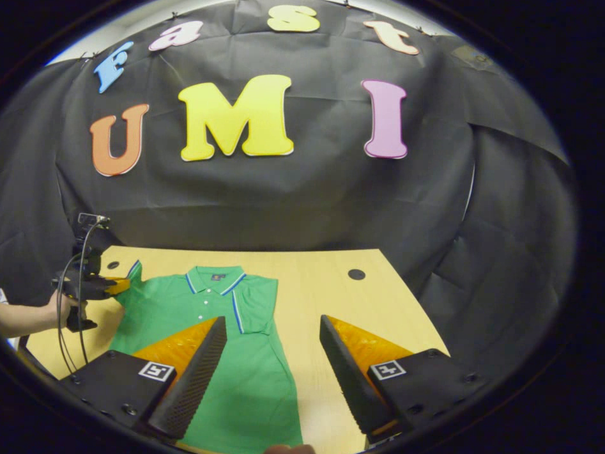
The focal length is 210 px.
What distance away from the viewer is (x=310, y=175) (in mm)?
591

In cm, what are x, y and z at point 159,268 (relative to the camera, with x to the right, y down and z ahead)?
(-46.3, 15.4, 53.4)

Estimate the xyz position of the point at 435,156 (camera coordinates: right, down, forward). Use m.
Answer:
(0.499, -0.289, 0.587)

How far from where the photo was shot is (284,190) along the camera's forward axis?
1.979ft

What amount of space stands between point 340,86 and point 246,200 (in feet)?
1.70

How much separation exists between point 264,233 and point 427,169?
64.3 centimetres

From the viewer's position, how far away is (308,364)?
0.31 m

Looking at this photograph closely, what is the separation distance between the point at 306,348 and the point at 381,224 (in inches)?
20.78

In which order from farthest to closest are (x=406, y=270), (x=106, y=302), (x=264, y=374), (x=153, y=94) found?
(x=406, y=270) > (x=153, y=94) > (x=106, y=302) > (x=264, y=374)

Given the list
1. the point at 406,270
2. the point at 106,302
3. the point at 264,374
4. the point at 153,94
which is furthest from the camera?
the point at 406,270

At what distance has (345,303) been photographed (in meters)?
0.48

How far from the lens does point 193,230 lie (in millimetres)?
630

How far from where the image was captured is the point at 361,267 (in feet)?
2.09

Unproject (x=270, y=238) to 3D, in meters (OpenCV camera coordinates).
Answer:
(-0.107, 0.045, 0.680)

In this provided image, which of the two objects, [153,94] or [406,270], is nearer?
[153,94]

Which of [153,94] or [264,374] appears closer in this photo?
[264,374]

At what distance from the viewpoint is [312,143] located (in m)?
0.55

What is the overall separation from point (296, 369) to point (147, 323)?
355 millimetres

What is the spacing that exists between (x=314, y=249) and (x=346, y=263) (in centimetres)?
13.1

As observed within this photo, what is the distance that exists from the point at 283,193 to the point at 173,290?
45.7 centimetres

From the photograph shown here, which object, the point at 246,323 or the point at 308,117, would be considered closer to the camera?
the point at 246,323

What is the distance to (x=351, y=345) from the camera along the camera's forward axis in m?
0.10

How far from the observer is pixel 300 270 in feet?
2.00
